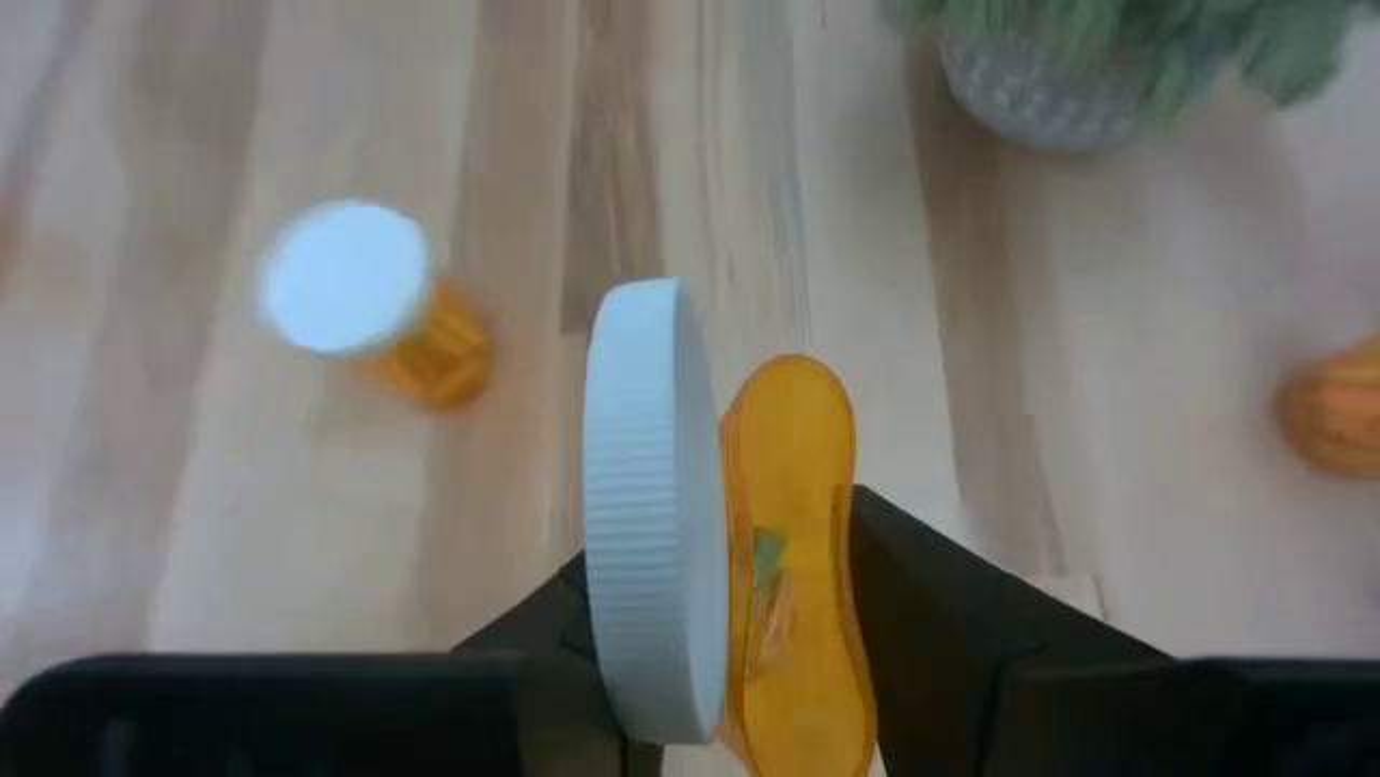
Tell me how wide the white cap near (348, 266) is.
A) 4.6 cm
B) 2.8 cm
A
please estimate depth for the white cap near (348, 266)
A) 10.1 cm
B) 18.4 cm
B
